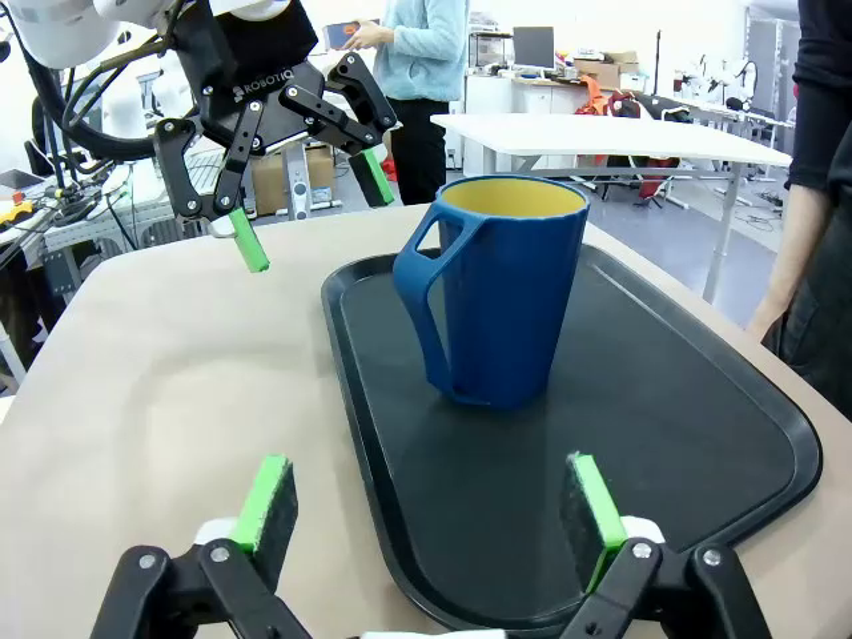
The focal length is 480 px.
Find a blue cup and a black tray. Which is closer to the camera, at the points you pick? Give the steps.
Blue cup: at (510, 229), depth ≈ 20.6 cm
Black tray: at (706, 451), depth ≈ 23.7 cm
Compare the depths: 20.6 < 23.7
Closer to the camera: blue cup
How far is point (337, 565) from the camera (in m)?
0.19
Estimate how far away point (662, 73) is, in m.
3.46
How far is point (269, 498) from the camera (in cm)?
10.6
